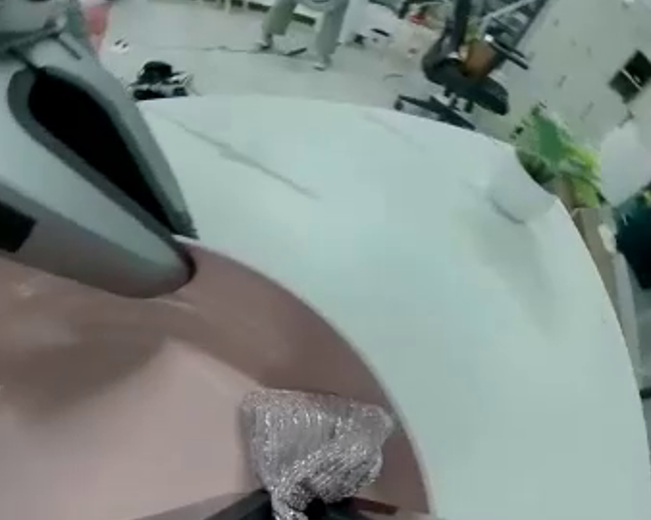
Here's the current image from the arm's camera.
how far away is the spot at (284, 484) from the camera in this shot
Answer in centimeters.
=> Roughly 7.7 centimeters from the viewpoint.
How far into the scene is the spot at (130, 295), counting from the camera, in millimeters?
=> It's about 98 millimeters away.
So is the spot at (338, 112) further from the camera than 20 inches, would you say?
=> No.
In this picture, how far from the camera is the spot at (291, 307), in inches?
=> 4.2 inches, roughly.
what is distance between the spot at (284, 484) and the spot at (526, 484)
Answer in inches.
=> Around 6.1 inches.
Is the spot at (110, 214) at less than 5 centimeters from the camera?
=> No.
